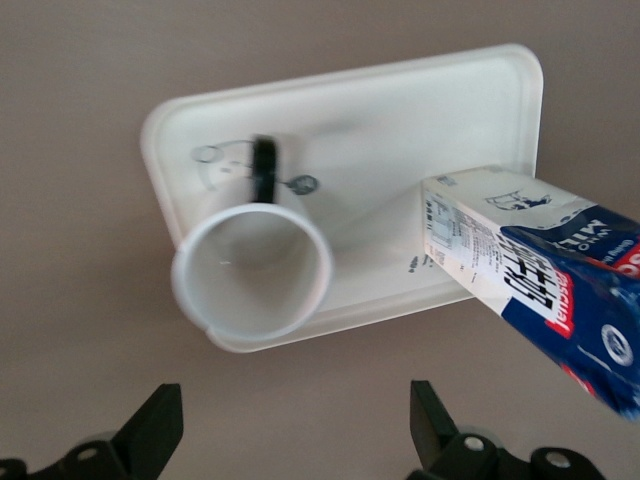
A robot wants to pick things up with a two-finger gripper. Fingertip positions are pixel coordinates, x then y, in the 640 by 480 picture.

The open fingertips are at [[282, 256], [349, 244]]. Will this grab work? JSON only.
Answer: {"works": true}

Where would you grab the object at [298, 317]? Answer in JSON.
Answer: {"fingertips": [[246, 221], [247, 174]]}

